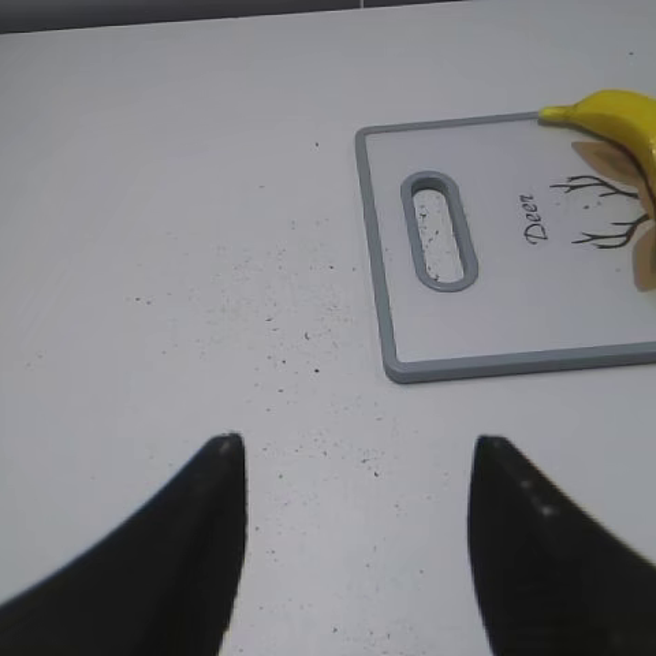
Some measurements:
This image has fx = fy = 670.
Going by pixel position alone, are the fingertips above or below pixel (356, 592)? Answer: above
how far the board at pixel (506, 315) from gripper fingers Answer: 0.302 m
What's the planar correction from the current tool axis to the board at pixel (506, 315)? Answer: right 0.093 m, then down 0.073 m
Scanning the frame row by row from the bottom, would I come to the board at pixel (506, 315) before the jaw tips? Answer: no
